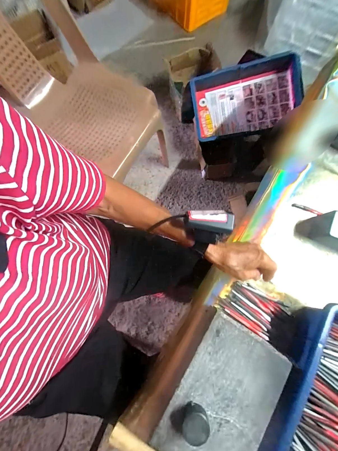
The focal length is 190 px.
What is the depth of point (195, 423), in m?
0.258
